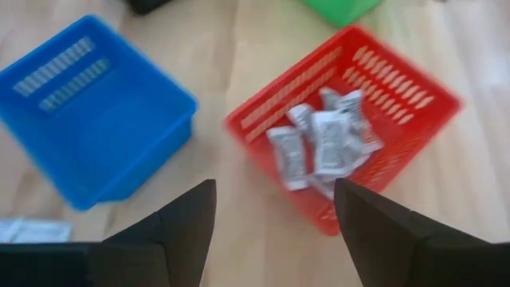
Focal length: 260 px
**Question:** Between the red basket seen at (409,107) and the white packet seen at (284,135), which sits closer to the tool tip?
**Answer:** the white packet

